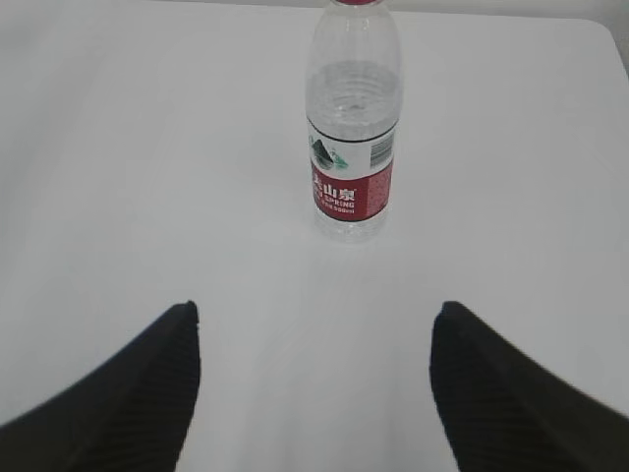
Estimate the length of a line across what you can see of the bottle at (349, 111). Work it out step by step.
Physical size: about 6.1 cm
Endpoints: (306, 111), (400, 111)
Apparent size = 400 - 306 = 94 px
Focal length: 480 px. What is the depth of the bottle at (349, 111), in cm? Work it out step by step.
Depth = focal length * physical size / apparent size = 480 * 6.1 / 94 = 31.1 cm
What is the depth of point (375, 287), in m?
0.381
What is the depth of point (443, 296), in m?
0.375
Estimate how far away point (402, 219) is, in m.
0.419
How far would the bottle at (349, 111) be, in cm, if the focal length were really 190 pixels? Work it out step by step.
Depth = focal length * physical size / apparent size = 190 * 6.1 / 94 = 12.3 cm
